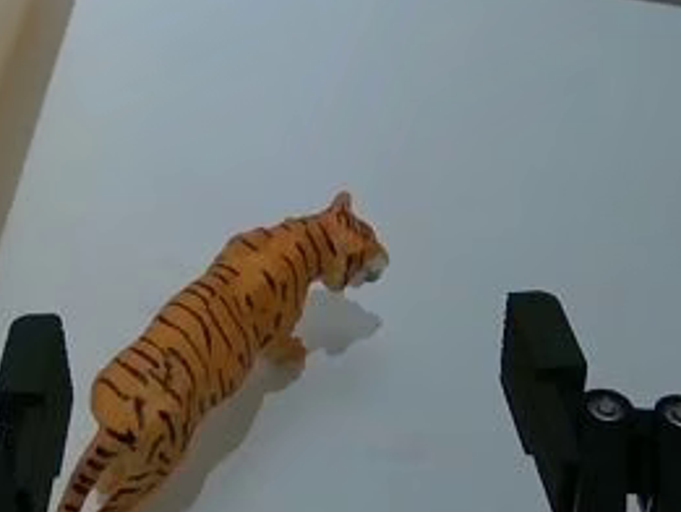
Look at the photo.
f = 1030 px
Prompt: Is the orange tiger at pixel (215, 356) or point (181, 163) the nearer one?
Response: the orange tiger at pixel (215, 356)

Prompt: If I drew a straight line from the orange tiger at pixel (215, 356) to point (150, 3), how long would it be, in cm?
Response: approx. 18.7cm

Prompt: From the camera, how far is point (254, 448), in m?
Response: approx. 0.279m

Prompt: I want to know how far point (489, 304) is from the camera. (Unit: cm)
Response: approx. 32.3cm

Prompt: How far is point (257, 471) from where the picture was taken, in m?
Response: approx. 0.275m

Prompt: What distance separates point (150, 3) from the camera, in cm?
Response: approx. 37.6cm

